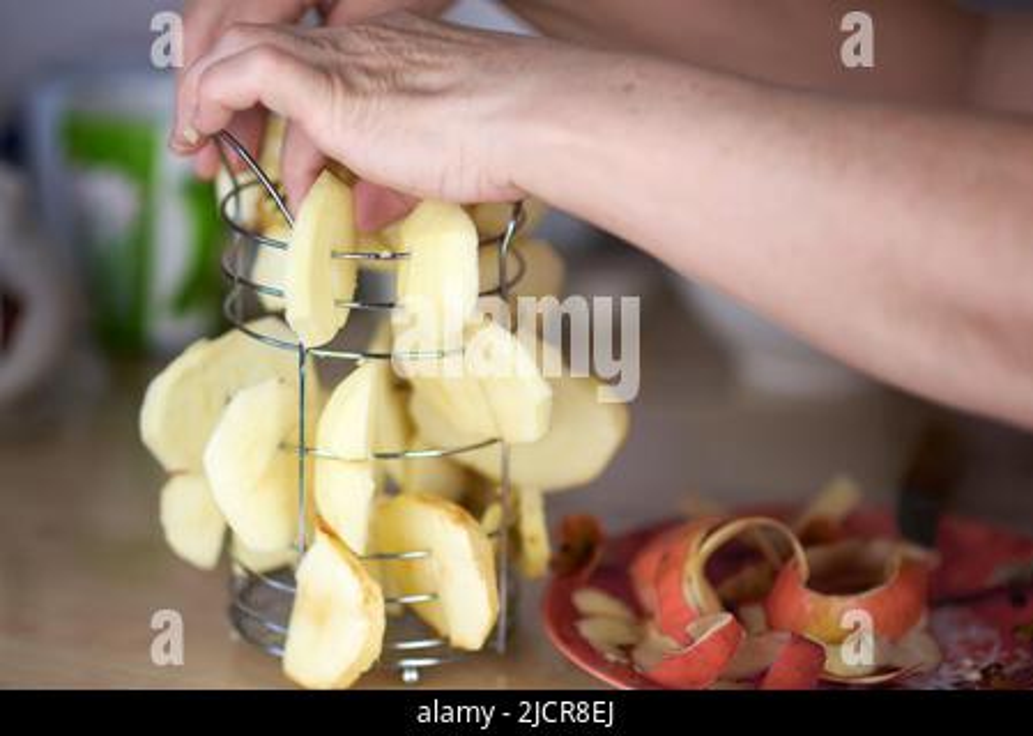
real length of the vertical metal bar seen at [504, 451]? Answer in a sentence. The true length of the vertical metal bar seen at [504, 451], not its pixel size, is 17.8 cm.
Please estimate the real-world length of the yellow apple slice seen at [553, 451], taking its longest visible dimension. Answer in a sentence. The physical length of the yellow apple slice seen at [553, 451] comes to roughly 8.0 cm.
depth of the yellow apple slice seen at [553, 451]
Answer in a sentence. The yellow apple slice seen at [553, 451] sits 114.8 cm from the camera.
